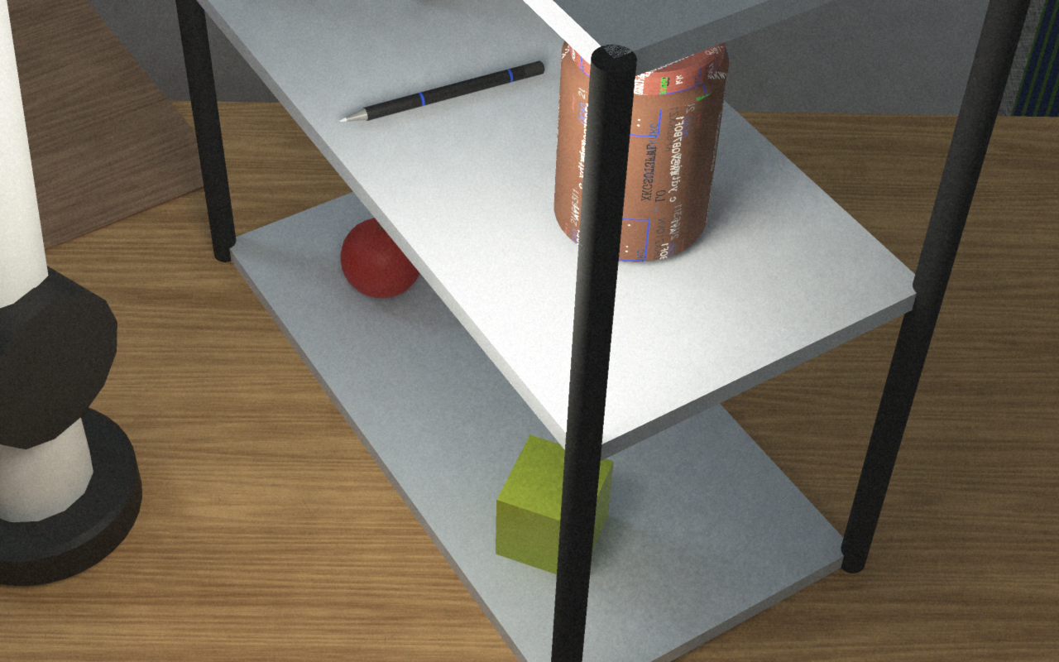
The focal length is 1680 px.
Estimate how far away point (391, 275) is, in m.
1.24
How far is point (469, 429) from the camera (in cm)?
119.3
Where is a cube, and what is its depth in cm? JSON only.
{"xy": [540, 505], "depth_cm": 107.5}
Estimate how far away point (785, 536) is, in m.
1.14
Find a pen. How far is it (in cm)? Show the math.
Pixel: (447, 92)
Edge pixels: (339, 121), (544, 66)
Size in the image = √((544 − 339)² + (121 − 66)²) = 212 px
Real size ≈ 13.6 cm
Distance from the camera = focal length × real size / size in the image = 1680 × 13.6 / 212 = 107.8 cm
